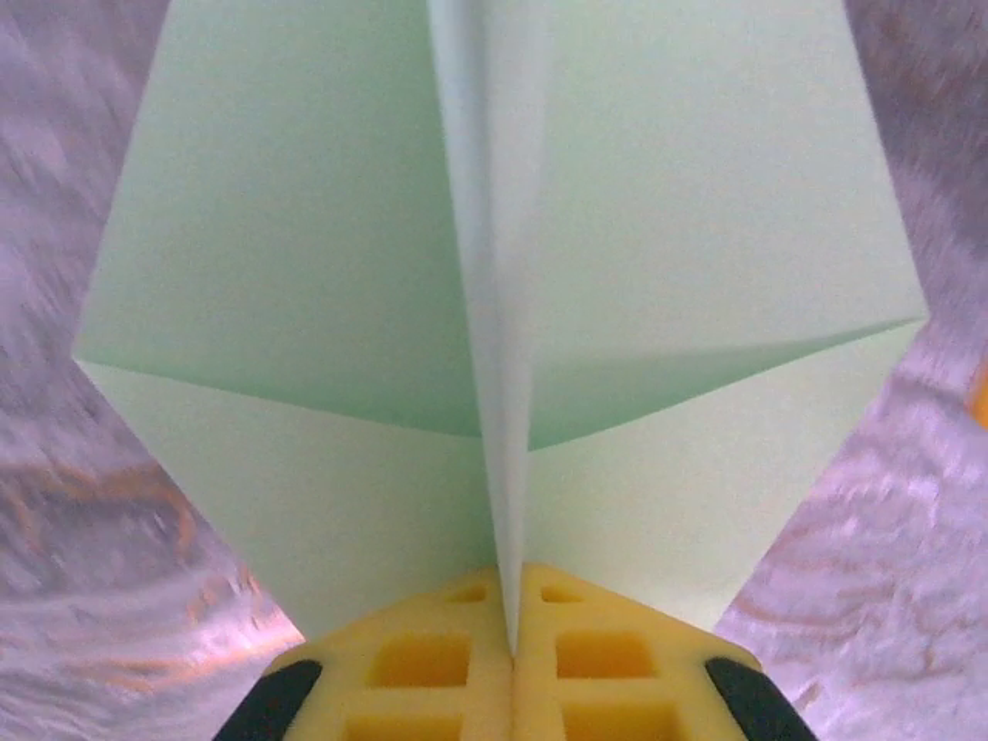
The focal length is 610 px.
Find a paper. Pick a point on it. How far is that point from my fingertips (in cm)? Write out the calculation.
Where the fingertips would meet: at (510, 599), depth ≈ 9.3 cm
Paper: at (471, 284), depth ≈ 7.7 cm
Forward = object depth − fingertip depth = 7.7 − 9.3 = -1.6 cm
Right of the fingertips ≈ -0.5 cm
Down from the fingertips ≈ -4.6 cm
Total distance = √(forward² + right² + down²) = √((-1.6)² + (-0.5)² + (-4.6)²) = 4.9 cm
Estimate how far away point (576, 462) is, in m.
0.078
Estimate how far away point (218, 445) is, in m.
0.076
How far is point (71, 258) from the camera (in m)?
0.101
